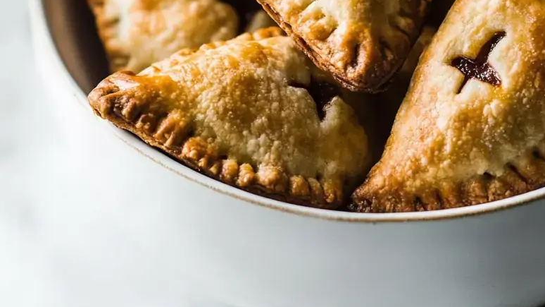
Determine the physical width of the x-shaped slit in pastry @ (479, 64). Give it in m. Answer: The x-shaped slit in pastry @ (479, 64): about 0.014m.
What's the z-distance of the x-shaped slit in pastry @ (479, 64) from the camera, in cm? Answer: Depth: 41.2cm.
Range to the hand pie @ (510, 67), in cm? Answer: The hand pie @ (510, 67) sits about 40.6cm away.
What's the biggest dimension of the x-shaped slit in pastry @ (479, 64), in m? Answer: Maybe 0.021m.
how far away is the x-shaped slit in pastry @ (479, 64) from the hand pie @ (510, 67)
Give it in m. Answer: The distance is about 0.010m.
